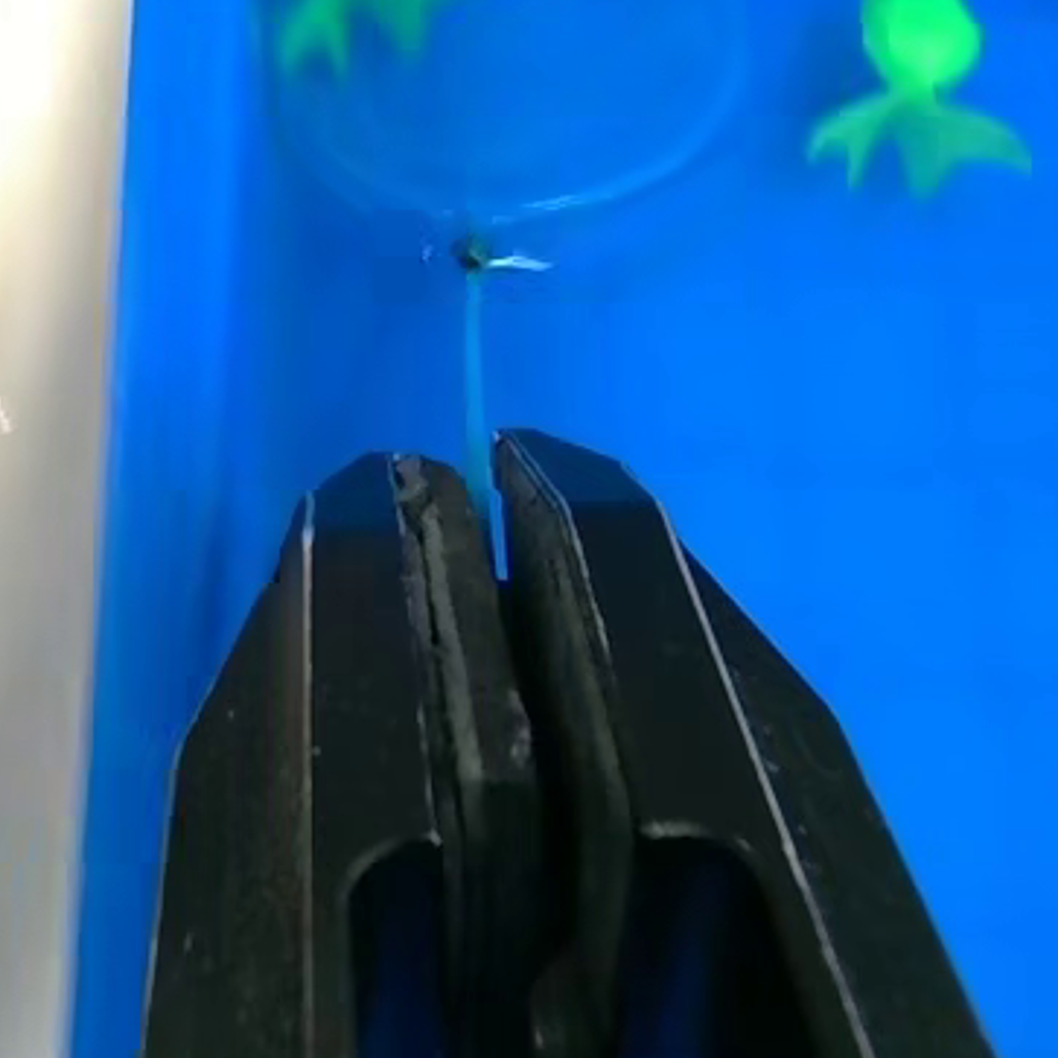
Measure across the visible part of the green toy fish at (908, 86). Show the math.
True size ~ 2.4 cm
Endpoints: (820, 123), (977, 59)
Size in pixels = sqrt((977 - 820)**2 + (123 - 59)**2) = 170 px
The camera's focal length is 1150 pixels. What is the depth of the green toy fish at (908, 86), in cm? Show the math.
Distance from the camera = focal length * true size / size in pixels = 1150 * 2.4 / 170 = 16.2 cm
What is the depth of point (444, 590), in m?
0.072
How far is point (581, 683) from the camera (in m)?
0.063
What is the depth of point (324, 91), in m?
0.168
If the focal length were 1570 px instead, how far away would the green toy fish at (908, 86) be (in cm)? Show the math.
Distance from the camera = focal length * true size / size in pixels = 1570 * 2.4 / 170 = 22.2 cm
